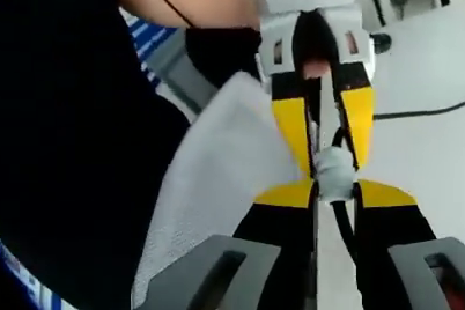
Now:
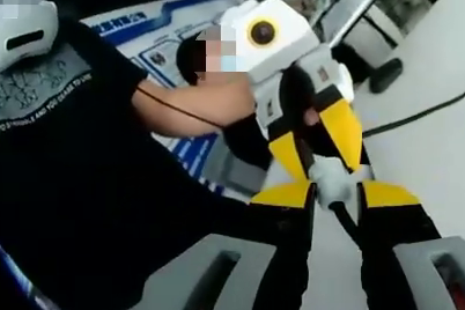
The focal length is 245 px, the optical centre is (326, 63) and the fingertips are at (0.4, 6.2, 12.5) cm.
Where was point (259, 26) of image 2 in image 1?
out of view
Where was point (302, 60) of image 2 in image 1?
[329, 12]
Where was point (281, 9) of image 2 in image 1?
out of view
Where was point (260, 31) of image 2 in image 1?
out of view
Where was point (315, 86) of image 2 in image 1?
[340, 53]
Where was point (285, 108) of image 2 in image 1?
[296, 61]
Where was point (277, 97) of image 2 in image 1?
[289, 43]
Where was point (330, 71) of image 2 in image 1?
[359, 42]
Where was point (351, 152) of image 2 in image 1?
[363, 148]
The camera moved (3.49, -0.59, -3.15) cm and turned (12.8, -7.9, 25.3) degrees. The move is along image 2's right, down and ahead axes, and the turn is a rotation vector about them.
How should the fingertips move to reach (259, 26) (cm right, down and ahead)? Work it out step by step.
In image 1: out of view, so can't triangulate
Estimated depth ≈ 20.9 cm
Right of the camera ≈ -5.9 cm
Down from the camera ≈ -3.3 cm
Offset = (right, down, depth) - fingertips = (-5.9, -3.3, 20.9) - (0.4, 6.2, 12.5) = (-6.3, -9.5, 8.4) cm
Would the fingertips close on that exact spot? no
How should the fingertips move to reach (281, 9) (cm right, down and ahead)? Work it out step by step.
In image 1: out of view, so can't triangulate
Estimated depth ≈ 21.2 cm
Right of the camera = (x - centre x) · depth / focal length = (281 - 326) · 21.2 / 245 = -3.9 cm
Down from the camera = (y - centre y) · depth / focal length = (9 - 63) · 21.2 / 245 = -4.7 cm
Offset = (right, down, depth) - fingertips = (-3.9, -4.7, 21.2) - (0.4, 6.2, 12.5) = (-4.3, -10.9, 8.7) cm
Would the fingertips close on that exact spot? no
